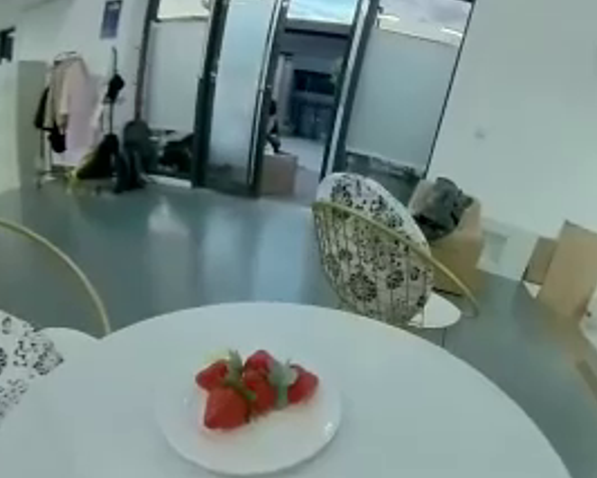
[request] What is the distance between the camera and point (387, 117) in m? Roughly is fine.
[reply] Estimated at 3.5 m.
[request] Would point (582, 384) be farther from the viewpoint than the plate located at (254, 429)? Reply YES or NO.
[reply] YES
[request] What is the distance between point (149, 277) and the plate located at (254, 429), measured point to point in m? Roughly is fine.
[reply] I get 2.3 m.
